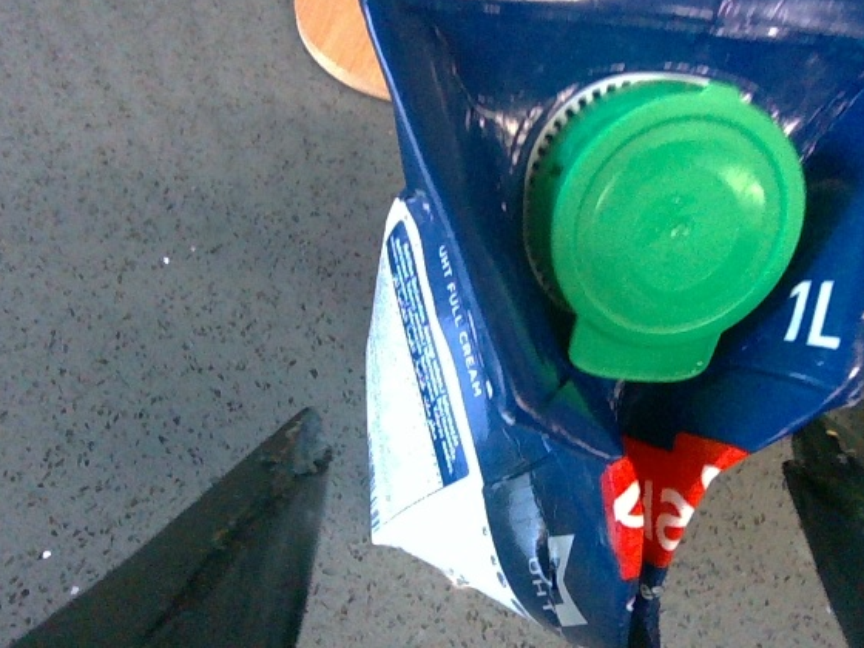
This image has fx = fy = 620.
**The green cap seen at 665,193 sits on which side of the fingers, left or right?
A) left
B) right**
B)

